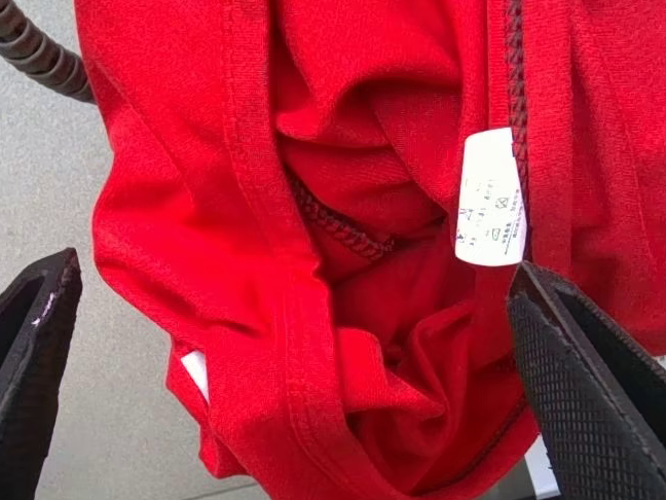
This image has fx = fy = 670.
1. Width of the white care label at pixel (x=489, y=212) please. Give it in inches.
~0.5in
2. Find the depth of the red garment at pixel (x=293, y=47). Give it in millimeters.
~138mm
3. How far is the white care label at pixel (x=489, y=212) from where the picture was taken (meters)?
~0.139m
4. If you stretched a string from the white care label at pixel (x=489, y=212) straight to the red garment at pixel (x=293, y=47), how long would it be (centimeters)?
~5.3cm
